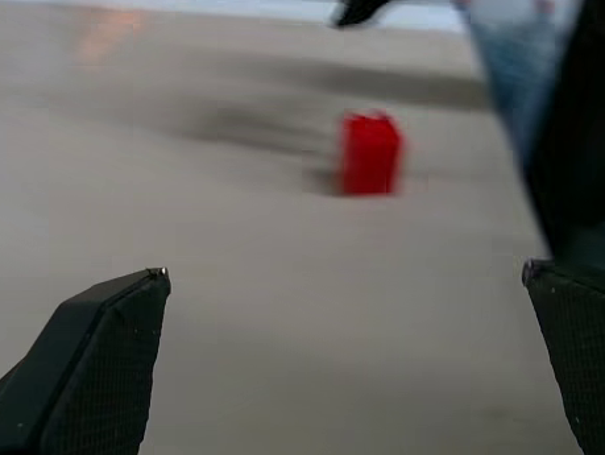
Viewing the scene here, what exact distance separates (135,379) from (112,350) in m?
0.01

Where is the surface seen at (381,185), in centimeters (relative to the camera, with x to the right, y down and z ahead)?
(4.6, -2.5, 30.8)

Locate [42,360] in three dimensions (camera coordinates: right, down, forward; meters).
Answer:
(-0.033, 0.017, 0.065)

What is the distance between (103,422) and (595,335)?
0.239 feet

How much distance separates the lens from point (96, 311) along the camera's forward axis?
7.3 centimetres

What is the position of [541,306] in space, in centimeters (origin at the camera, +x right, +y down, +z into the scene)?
(4.4, 1.5, 9.5)

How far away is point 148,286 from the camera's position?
9.1cm

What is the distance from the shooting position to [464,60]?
22.54 inches

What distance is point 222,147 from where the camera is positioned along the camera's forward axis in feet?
1.17

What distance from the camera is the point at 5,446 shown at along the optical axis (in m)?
0.05

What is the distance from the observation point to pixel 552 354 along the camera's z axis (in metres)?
0.09

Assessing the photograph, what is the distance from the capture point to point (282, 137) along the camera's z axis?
36.6 centimetres

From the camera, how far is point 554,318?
0.09 metres

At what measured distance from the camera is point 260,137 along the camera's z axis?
1.201ft
